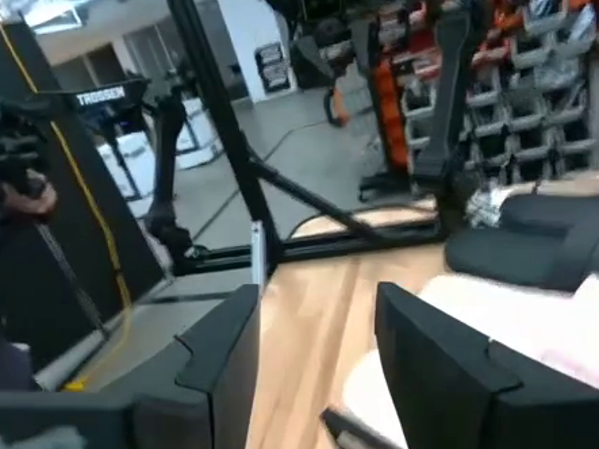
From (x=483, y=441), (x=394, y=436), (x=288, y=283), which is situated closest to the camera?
(x=483, y=441)

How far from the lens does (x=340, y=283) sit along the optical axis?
0.844 meters

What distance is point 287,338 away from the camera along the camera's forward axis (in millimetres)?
736

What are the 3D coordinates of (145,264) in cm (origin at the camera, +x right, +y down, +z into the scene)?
(-97.1, 25.1, 269.7)

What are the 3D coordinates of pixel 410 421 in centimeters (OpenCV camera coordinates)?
(2.1, 3.8, 8.6)

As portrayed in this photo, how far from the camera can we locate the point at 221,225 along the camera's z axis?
10.874 feet

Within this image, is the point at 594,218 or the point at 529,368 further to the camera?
the point at 594,218

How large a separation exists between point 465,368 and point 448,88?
76.2 cm

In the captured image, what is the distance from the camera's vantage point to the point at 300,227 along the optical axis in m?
1.073

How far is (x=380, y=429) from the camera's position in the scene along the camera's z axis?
1.085ft

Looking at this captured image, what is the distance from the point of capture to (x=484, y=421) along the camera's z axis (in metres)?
0.062

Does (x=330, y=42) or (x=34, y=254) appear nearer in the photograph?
(x=330, y=42)

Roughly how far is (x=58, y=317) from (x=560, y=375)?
2.614m

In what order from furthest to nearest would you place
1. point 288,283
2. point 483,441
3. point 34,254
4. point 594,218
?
point 34,254, point 288,283, point 594,218, point 483,441

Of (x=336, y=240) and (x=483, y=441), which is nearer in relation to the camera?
(x=483, y=441)

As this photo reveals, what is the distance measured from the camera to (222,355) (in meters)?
0.067

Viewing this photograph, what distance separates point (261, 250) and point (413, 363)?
31.99 inches

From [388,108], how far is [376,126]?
0.510 feet

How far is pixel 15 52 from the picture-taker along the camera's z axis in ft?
6.738

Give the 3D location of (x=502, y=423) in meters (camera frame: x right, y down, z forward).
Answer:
(0.026, 0.026, 0.058)

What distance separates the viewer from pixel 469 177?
777 millimetres

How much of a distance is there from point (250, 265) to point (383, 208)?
350 millimetres

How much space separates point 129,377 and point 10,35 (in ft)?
8.488
